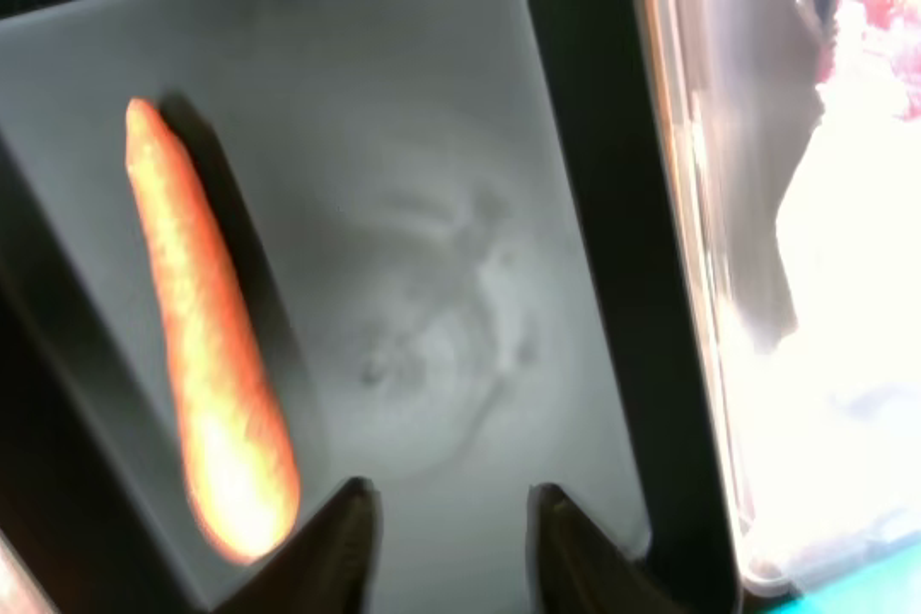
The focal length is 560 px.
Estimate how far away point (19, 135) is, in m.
0.144
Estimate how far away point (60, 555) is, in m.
0.150
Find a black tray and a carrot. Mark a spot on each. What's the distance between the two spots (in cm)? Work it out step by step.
Black tray: pixel (372, 104), depth ~ 16.4 cm
Carrot: pixel (236, 442), depth ~ 15.5 cm
Difference in the image plane ~ 10.5 cm
Depth difference = 16.4 - 15.5 = 0.9 cm
Distance = sqrt(difference in the image plane**2 + depth difference**2) = sqrt(10.5**2 + 0.9**2) = 10.5 cm
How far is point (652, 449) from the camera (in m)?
0.210
